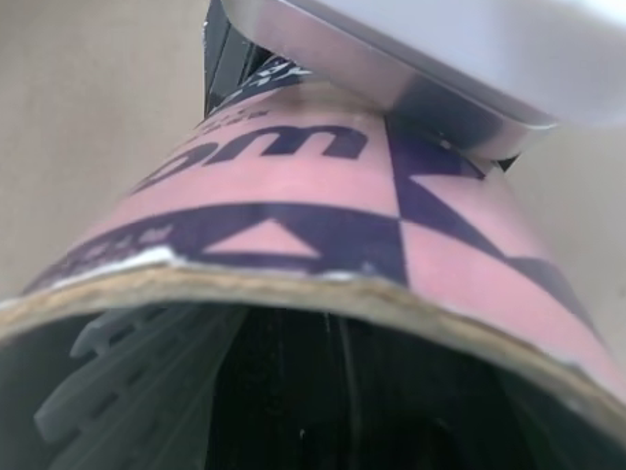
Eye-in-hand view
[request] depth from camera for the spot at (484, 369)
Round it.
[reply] around 6 cm
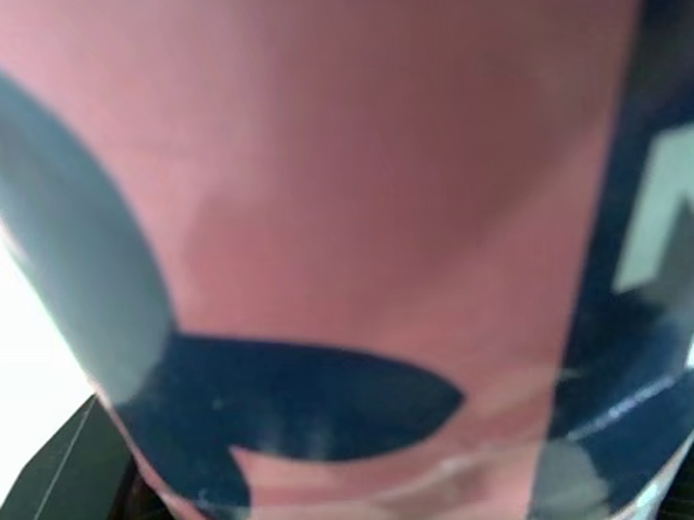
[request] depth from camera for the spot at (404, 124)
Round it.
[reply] around 4 cm
